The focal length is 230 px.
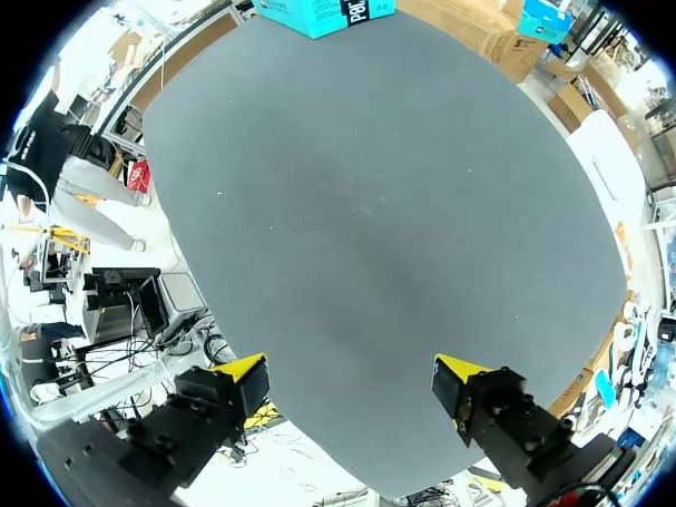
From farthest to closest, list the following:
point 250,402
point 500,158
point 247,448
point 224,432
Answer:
point 247,448
point 500,158
point 250,402
point 224,432

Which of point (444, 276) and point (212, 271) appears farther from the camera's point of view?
point (212, 271)

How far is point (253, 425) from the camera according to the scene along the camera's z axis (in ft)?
3.452

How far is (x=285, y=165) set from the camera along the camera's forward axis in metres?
0.316

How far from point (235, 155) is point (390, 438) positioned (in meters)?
0.502

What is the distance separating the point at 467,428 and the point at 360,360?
0.758ft

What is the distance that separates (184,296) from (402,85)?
1171 mm

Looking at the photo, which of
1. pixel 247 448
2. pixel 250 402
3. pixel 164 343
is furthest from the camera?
pixel 247 448

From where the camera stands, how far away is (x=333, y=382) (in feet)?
0.924

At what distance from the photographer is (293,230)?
306mm

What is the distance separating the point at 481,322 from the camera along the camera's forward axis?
0.843ft

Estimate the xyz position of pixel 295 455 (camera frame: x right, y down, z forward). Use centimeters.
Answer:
(-27.7, 122.0, 101.8)

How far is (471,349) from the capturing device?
25.6cm

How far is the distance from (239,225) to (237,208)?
0.087 feet

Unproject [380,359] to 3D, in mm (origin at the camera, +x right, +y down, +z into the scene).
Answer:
(54, 135, 275)

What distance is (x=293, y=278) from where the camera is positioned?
0.301 m

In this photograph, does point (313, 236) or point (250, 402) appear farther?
point (313, 236)

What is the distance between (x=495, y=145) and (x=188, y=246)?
1.686ft

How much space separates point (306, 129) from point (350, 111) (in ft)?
0.232

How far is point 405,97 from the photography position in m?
0.297

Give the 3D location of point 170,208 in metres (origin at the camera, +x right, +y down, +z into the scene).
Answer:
(-0.311, -0.088, 0.350)

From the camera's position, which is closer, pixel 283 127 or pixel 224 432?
pixel 224 432

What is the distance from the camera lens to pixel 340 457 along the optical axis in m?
0.269
